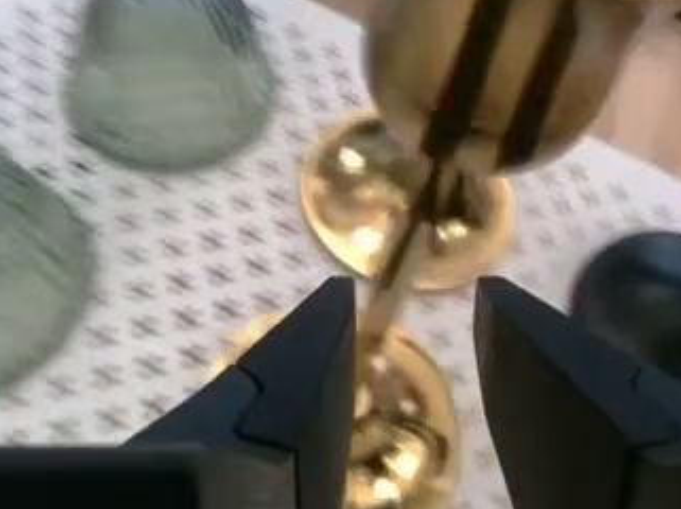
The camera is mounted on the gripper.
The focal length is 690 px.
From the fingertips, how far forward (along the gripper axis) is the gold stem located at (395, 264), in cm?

About 8.1 cm

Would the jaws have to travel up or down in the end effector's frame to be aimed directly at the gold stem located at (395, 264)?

Down

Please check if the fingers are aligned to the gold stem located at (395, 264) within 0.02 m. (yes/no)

No

